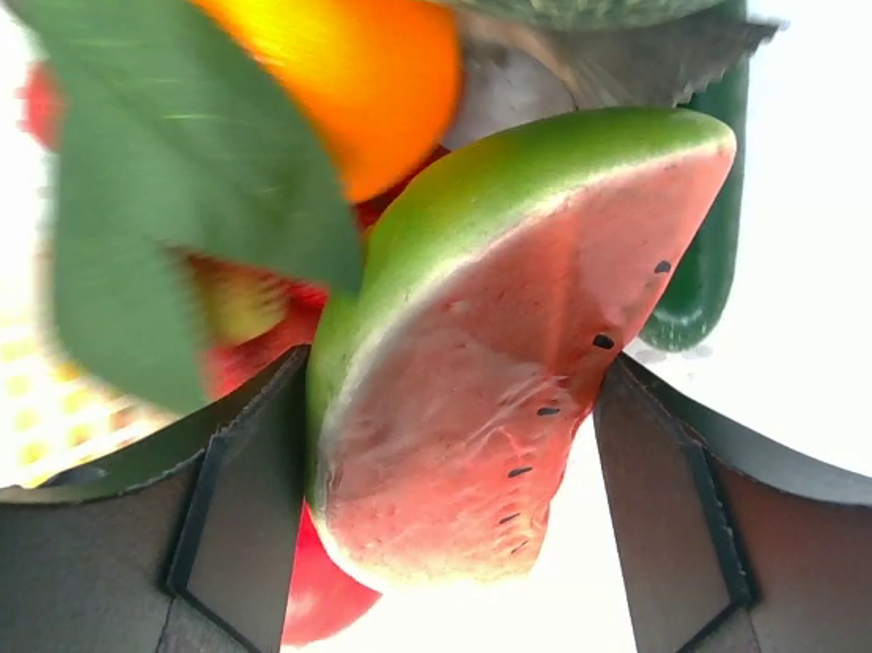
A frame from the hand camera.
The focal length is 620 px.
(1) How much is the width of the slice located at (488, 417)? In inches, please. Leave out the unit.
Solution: 2.2
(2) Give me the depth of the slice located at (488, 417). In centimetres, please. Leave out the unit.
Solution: 12.2
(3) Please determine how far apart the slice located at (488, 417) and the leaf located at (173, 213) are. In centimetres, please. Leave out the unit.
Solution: 7.6
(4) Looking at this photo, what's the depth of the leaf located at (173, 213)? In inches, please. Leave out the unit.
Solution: 4.9
